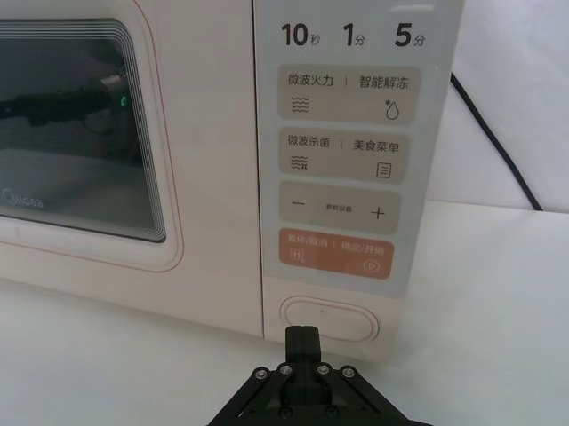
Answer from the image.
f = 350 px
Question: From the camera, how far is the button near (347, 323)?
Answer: The depth is 0.201 m.

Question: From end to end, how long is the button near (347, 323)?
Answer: Best guess, 0.057 m.

